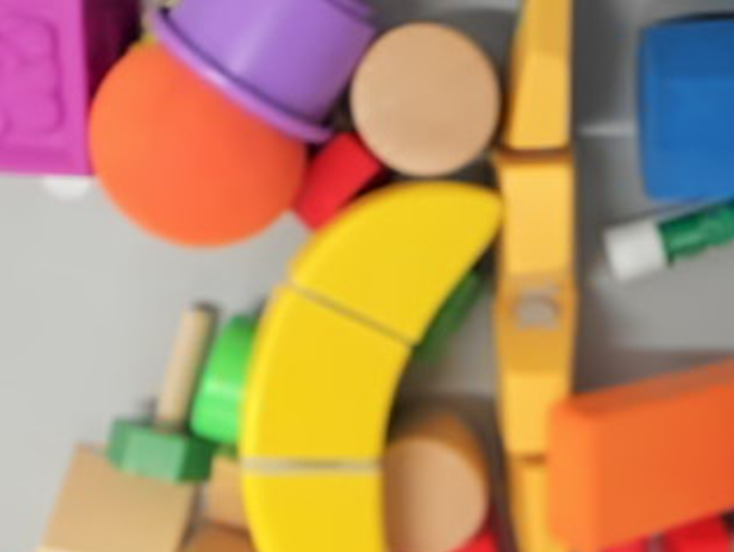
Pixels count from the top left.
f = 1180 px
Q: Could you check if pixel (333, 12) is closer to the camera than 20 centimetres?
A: No
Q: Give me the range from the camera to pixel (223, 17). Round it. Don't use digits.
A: Thirty-four centimetres
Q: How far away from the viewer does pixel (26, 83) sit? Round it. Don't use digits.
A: Thirty-six centimetres
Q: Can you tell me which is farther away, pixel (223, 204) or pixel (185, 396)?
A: Pixel (185, 396)
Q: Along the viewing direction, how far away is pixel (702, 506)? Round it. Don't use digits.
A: Thirty-seven centimetres
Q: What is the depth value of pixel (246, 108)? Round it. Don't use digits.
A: Thirty-four centimetres
